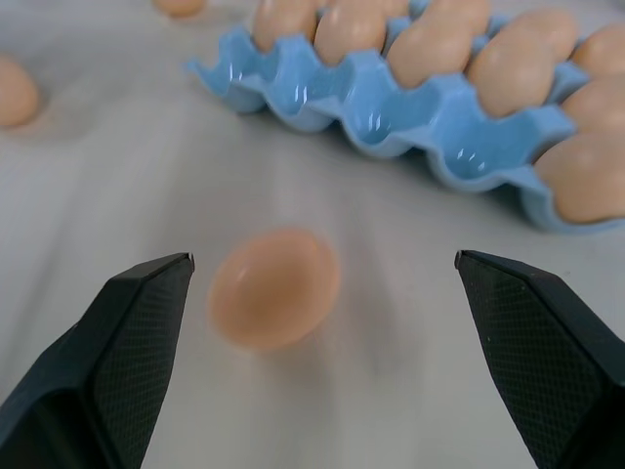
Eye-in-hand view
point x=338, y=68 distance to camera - 21.2 centimetres
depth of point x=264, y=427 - 12.5 centimetres
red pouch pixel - No red pouch visible
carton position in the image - x=392, y=103
